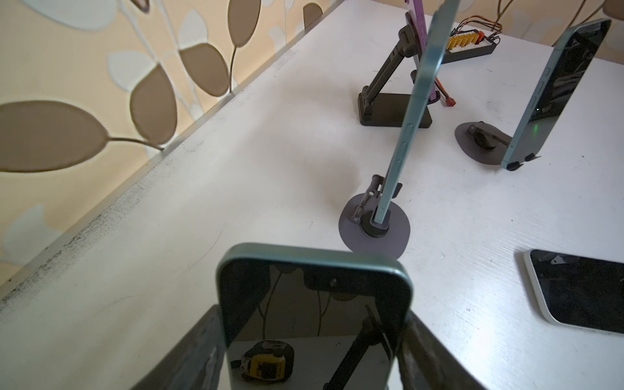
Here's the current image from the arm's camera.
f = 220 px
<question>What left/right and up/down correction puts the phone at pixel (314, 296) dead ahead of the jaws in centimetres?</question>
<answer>It needs 0.2 cm to the right and 2.2 cm up.</answer>
